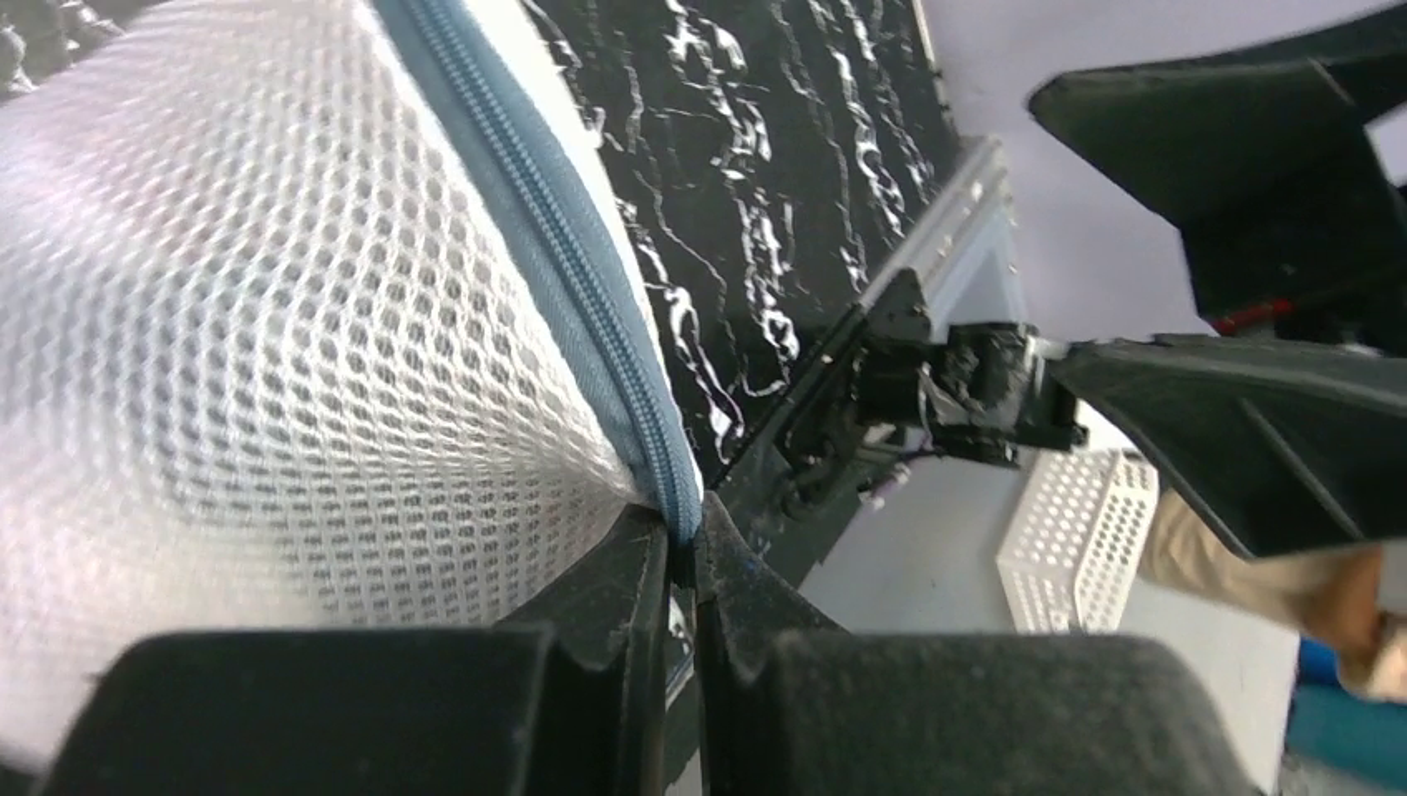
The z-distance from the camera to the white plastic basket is 71.4 cm.
